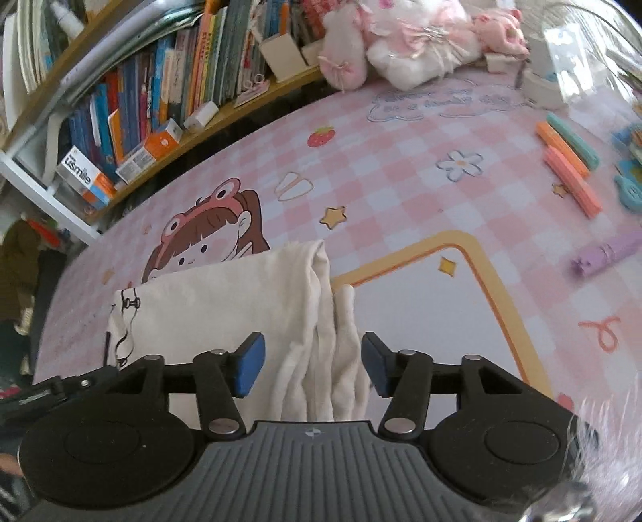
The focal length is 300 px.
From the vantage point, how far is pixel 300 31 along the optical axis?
1.223ft

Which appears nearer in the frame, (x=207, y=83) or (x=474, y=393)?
(x=474, y=393)

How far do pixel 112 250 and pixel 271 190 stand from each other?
35.8cm

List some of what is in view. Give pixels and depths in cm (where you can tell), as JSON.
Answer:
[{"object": "bookshelf", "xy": [161, 105], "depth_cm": 44.6}, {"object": "white box", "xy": [550, 72]}]

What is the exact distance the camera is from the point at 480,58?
277mm

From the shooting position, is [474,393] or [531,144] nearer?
[474,393]

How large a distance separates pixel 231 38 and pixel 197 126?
0.548 ft

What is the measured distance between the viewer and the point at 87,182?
1.509 ft

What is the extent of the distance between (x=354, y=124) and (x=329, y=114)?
56mm

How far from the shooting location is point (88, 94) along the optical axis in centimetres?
38.0

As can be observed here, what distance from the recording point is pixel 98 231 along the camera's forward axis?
57.5cm

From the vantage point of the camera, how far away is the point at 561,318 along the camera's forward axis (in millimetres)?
138

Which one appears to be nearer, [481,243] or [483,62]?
[481,243]

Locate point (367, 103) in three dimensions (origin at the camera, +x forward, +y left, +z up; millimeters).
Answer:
(343, -75, 213)

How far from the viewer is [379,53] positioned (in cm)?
29.0

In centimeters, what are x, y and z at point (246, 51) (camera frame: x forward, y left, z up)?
(39.8, 10.8, 36.0)

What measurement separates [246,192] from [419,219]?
0.695 feet

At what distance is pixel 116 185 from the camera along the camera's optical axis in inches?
19.79
